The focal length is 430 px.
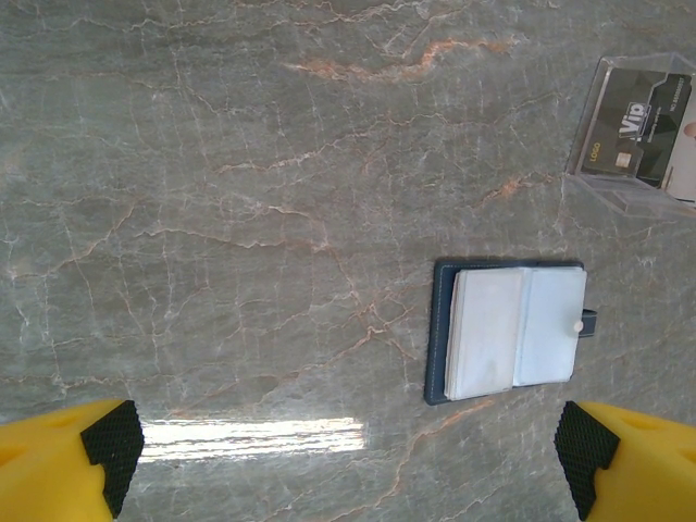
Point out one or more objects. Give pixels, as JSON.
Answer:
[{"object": "clear box", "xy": [625, 190]}]

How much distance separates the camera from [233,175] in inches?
9.03

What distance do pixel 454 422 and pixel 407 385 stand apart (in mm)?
59

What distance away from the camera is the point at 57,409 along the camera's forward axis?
20.5cm

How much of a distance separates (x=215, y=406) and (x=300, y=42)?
0.685 feet

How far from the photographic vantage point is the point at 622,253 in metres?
0.396

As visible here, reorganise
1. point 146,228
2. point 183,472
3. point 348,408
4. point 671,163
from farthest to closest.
1. point 671,163
2. point 348,408
3. point 183,472
4. point 146,228

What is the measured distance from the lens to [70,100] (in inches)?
7.59

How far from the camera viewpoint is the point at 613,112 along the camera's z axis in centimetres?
33.9

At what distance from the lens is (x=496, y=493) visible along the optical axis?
357mm

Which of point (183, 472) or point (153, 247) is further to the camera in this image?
point (183, 472)

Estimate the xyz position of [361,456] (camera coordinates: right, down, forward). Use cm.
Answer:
(1.3, 13.2, 29.0)

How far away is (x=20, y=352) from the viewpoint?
0.196m

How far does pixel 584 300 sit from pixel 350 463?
9.89 inches

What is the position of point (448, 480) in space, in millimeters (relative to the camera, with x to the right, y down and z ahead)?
(82, 169, 330)

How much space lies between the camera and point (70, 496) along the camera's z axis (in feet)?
0.236

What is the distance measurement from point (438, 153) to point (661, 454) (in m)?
0.245
